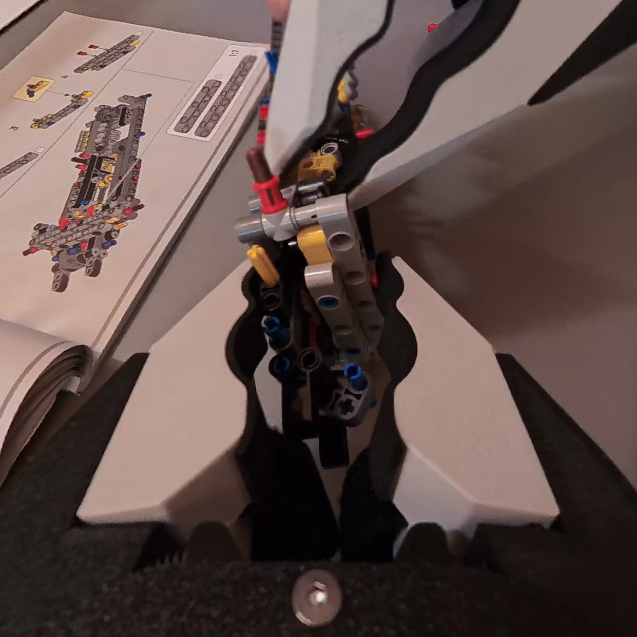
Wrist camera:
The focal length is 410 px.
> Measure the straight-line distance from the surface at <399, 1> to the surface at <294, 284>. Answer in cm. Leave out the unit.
33.3
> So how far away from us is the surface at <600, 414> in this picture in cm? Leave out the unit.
17.7
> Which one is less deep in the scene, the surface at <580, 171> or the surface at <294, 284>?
surface at <294, 284>
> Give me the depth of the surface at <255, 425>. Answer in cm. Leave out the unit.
7.7
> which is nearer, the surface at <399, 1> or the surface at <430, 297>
surface at <430, 297>
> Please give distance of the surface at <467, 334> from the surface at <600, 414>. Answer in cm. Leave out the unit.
12.1
